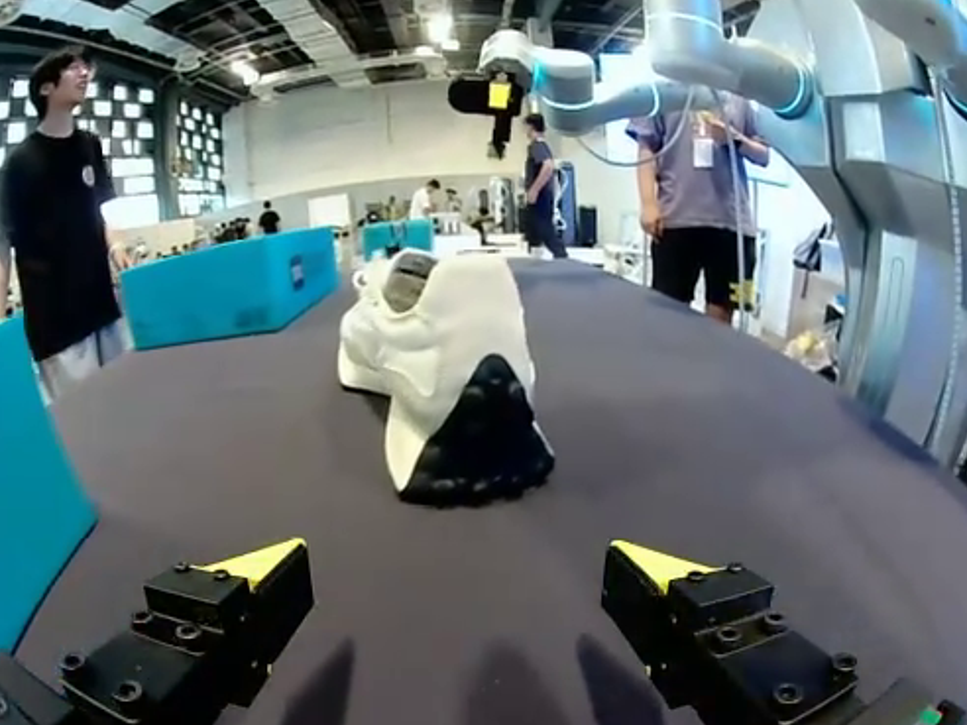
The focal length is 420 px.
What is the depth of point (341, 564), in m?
0.17
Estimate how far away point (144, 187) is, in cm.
432.7
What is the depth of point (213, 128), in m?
5.23
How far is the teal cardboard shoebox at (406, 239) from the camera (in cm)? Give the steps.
True size ≈ 29.9 cm
Edges: (361, 242), (432, 238)
Apparent size = √((432 − 361)² + (242 − 238)²) = 71 px
Depth = focal length × true size / apparent size = 420 × 29.9 / 71 = 176.9 cm
